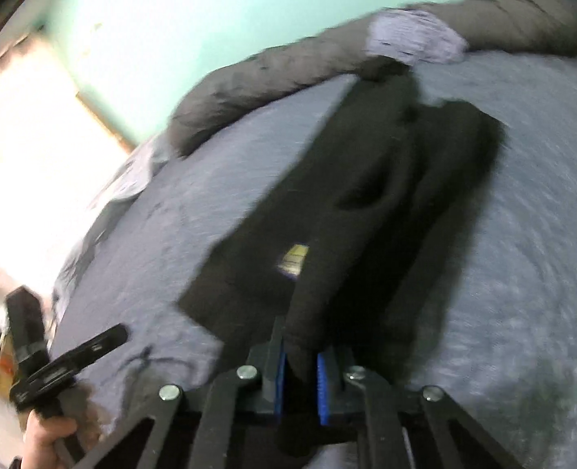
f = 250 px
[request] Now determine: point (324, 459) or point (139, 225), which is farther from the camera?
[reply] point (139, 225)
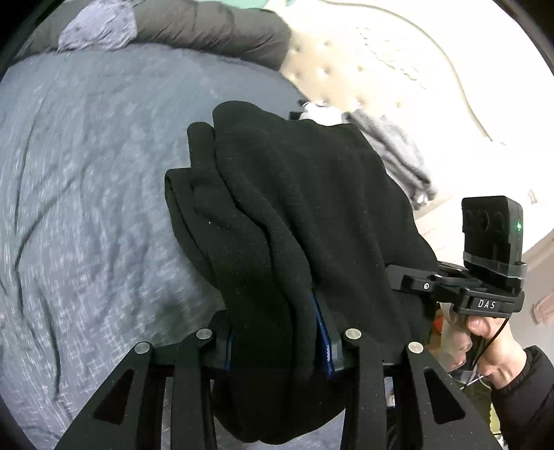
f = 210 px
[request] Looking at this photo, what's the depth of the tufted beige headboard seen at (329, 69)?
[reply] roughly 61.0 centimetres
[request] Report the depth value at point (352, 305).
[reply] roughly 11.8 centimetres
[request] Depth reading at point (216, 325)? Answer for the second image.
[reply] roughly 8.1 centimetres
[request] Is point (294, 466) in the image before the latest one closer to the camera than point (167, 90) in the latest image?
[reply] yes
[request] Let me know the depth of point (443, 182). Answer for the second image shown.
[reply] roughly 50.8 centimetres
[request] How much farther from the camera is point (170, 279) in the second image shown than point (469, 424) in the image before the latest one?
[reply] 16.1 centimetres
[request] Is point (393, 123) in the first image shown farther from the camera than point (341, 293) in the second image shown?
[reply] yes
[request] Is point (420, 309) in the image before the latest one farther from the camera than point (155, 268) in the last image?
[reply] no
